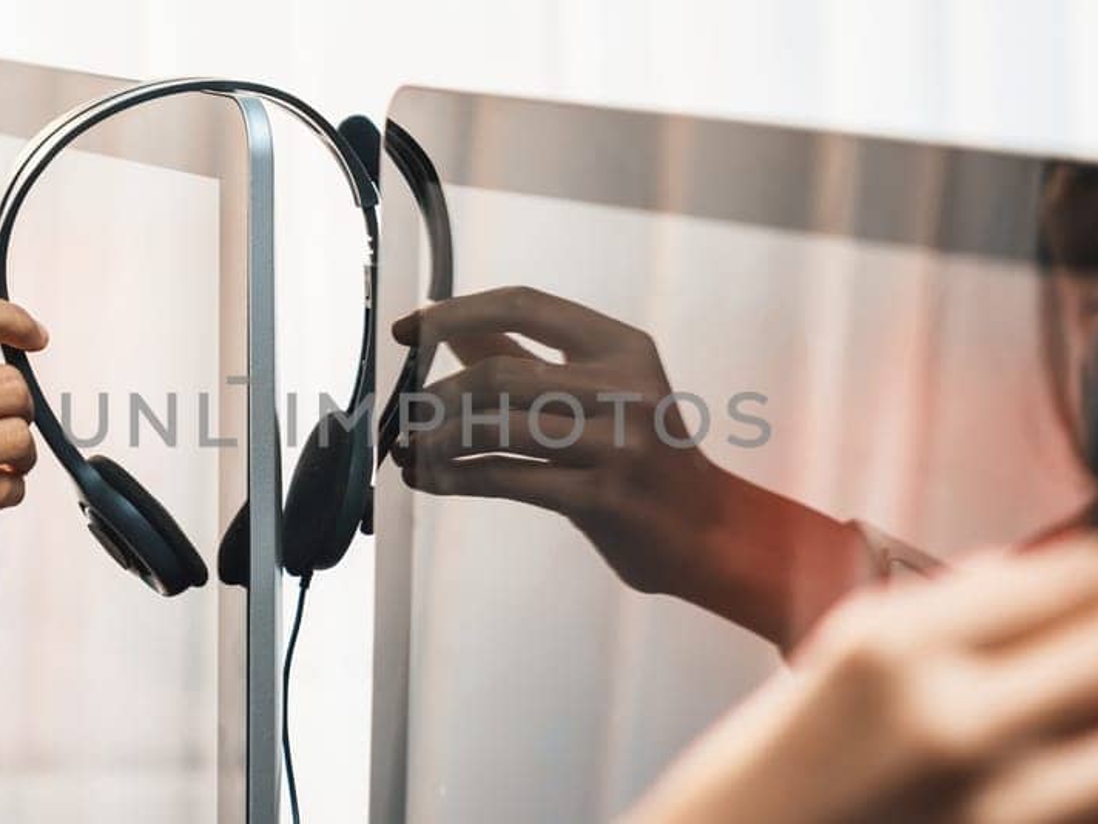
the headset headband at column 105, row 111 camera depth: 835 millimetres
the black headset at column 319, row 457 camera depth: 905 millimetres
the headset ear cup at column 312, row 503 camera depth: 896 millimetres
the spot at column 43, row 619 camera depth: 1066 millimetres
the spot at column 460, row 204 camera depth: 771 millimetres
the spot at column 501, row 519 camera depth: 754 millimetres
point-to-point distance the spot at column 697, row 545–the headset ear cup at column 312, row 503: 254 millimetres
